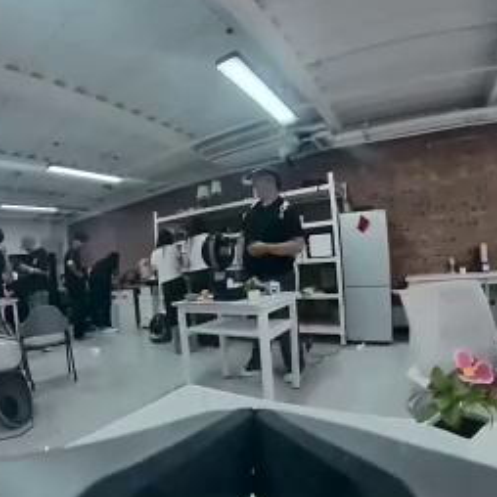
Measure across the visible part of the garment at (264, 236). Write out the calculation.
True size ≈ 40.4 cm
Opposite edges: (244, 234), (292, 240)
Size in pixels = √((292 - 244)² + (240 - 234)²) = 48 px
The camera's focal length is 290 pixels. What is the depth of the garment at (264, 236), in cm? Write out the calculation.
Distance from the camera = focal length × true size / size in pixels = 290 × 40.4 / 48 = 244.1 cm
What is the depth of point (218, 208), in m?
4.085
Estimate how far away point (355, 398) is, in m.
2.019
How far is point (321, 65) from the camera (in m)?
2.520
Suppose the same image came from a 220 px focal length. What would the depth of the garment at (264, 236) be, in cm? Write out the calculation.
Distance from the camera = focal length × true size / size in pixels = 220 × 40.4 / 48 = 185.2 cm
